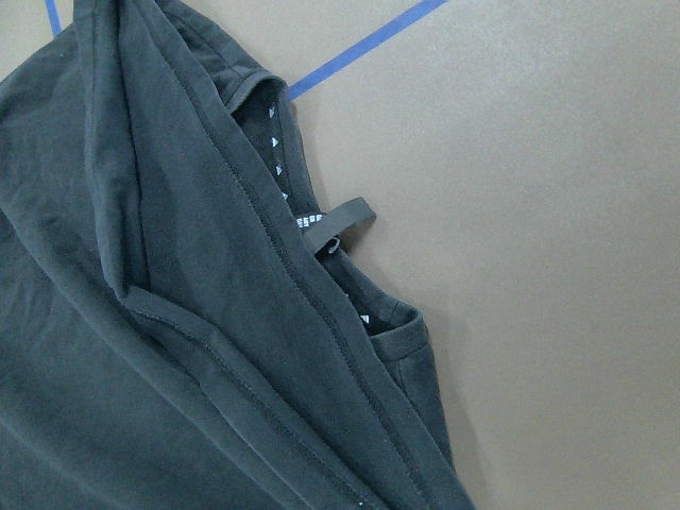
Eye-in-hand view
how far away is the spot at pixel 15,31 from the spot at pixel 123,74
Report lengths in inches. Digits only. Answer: 7.1
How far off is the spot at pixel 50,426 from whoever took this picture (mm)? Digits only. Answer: 352
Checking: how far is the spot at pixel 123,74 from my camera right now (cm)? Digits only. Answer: 38.2
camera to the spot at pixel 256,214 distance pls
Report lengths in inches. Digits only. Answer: 12.4
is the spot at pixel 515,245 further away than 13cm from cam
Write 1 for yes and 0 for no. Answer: 1
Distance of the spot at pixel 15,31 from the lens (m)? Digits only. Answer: 0.466
